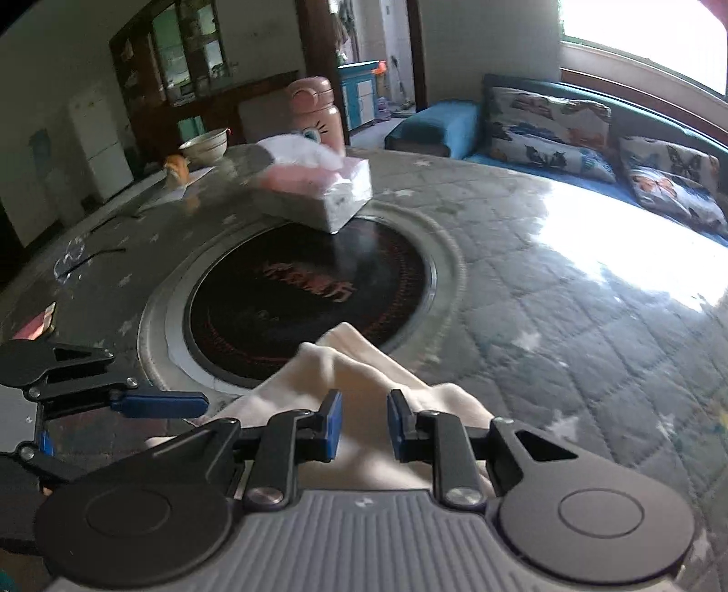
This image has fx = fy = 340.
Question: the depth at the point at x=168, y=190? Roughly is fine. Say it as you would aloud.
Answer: Fifty-five centimetres

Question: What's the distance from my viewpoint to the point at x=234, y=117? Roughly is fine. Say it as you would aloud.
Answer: Two hundred twenty-two centimetres

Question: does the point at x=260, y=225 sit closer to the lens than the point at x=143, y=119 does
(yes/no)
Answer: Yes

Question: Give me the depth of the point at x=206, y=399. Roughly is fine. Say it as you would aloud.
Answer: Eighteen centimetres

